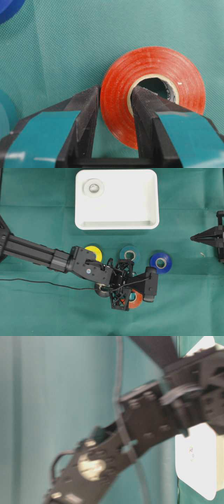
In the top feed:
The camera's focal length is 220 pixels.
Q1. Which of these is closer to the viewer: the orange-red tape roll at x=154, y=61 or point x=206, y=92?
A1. The orange-red tape roll at x=154, y=61.

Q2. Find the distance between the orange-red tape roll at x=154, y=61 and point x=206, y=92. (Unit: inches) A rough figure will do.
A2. 3 in.

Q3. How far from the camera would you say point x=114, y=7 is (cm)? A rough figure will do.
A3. 17 cm.

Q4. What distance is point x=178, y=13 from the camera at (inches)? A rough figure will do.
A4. 7 in.

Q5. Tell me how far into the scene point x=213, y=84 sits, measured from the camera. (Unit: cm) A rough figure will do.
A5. 19 cm.

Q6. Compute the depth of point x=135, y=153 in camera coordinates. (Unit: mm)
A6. 189 mm.

